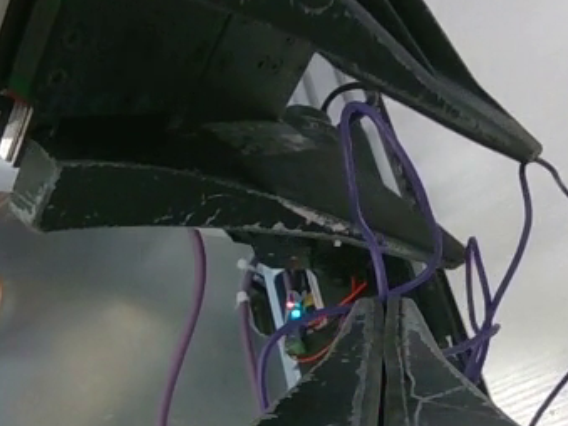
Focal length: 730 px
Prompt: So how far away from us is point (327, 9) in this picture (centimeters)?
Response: From the lens, point (327, 9) is about 16.6 centimeters away.

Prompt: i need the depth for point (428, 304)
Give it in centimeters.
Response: Measured from the camera, point (428, 304) is 48.6 centimeters away.

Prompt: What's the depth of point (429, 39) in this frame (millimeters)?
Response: The depth of point (429, 39) is 210 millimeters.

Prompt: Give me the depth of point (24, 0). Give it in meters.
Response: Measured from the camera, point (24, 0) is 0.162 meters away.

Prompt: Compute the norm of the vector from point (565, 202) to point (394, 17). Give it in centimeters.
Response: Point (565, 202) and point (394, 17) are 30.5 centimeters apart.

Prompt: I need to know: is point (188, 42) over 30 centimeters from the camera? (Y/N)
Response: N

